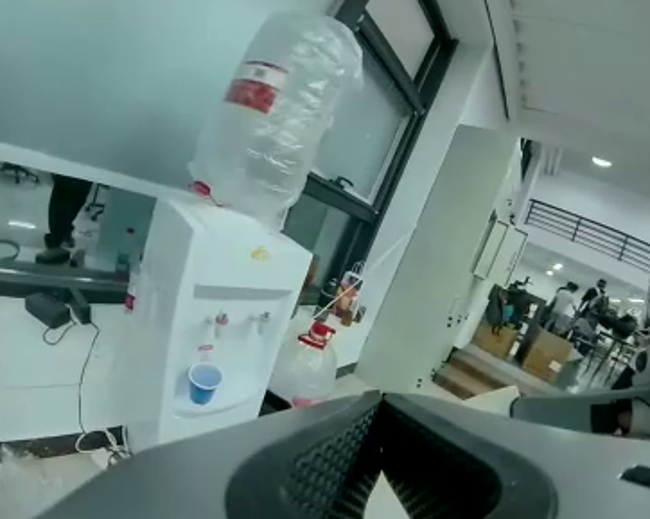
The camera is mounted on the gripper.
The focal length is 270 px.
depth of the spot at (x=139, y=399) (cm) ... 60.4
pixel of the cup ... (x=203, y=385)
